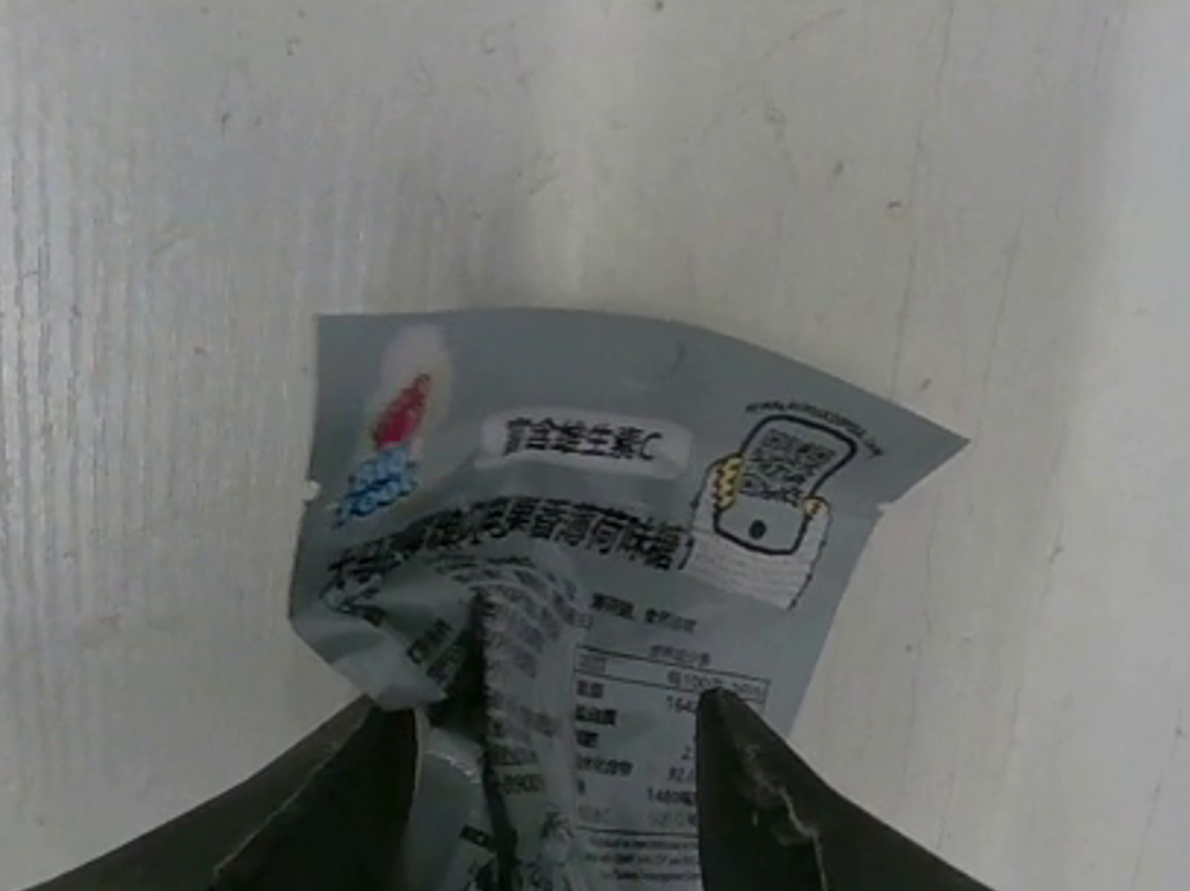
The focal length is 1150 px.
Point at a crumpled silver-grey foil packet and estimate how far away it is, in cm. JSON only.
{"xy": [600, 495], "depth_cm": 15.0}
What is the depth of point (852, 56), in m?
0.15
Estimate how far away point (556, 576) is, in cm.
14.8
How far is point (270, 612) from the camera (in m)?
0.15
